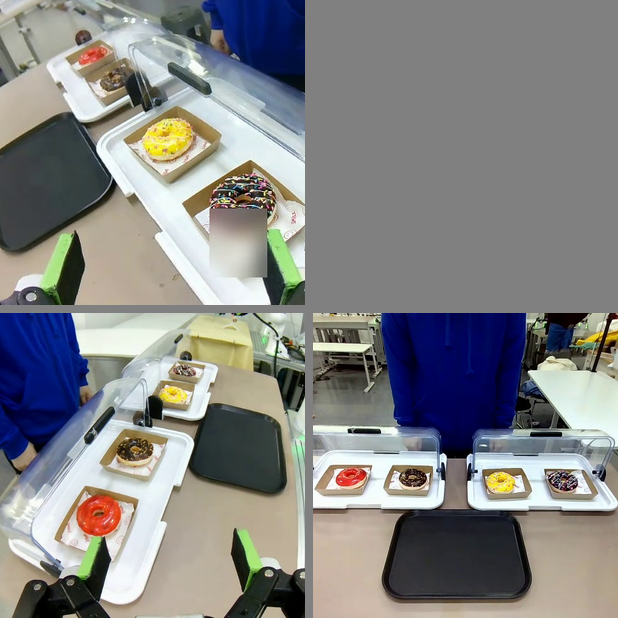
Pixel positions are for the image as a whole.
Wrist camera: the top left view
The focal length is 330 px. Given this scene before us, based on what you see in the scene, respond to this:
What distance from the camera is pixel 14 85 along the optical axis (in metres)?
1.077

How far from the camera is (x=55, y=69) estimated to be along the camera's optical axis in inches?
40.67

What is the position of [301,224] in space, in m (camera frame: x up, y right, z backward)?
(-0.098, 0.194, -0.403)

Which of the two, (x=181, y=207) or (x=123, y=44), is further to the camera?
(x=123, y=44)

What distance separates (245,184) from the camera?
0.455 m

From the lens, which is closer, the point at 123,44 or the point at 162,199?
the point at 162,199

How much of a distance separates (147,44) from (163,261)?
37.0 cm

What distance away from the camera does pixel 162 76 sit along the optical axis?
672 mm

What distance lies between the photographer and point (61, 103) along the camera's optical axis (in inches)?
34.29

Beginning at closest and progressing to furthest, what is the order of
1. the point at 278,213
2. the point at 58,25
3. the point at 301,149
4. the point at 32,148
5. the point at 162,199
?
the point at 301,149, the point at 278,213, the point at 162,199, the point at 32,148, the point at 58,25

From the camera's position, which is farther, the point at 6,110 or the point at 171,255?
the point at 6,110

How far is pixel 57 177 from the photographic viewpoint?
660 millimetres

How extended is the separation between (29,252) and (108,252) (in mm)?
156

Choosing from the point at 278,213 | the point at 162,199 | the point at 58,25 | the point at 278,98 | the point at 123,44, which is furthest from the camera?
the point at 58,25

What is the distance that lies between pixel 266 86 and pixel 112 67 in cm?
59.8

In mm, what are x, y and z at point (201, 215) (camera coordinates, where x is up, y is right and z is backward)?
(-91, 70, -470)

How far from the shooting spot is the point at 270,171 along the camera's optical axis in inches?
19.87

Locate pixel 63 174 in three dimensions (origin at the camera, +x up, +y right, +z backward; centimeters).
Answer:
(-4.5, -18.1, -66.2)

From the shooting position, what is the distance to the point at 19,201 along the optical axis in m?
0.648

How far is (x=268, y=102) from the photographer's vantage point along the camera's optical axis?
0.370 metres

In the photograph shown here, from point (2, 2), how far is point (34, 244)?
98.60 inches

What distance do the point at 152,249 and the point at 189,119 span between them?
0.259 metres

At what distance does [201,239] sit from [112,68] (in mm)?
604
